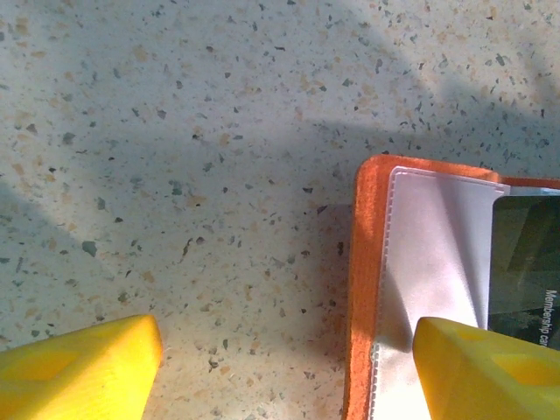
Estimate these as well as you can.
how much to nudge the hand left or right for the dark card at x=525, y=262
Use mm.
Right: 82 millimeters

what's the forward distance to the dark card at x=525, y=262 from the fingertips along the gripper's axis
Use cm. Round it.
Roughly 3 centimeters

